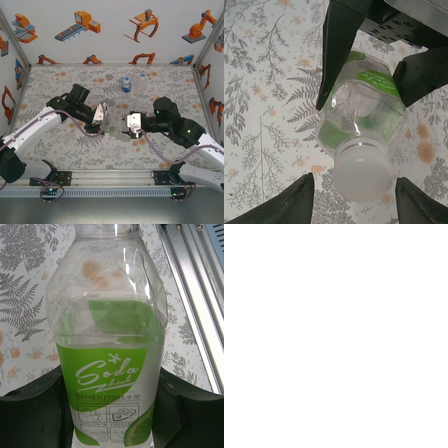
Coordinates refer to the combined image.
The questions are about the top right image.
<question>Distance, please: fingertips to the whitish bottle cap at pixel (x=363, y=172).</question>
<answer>8mm</answer>
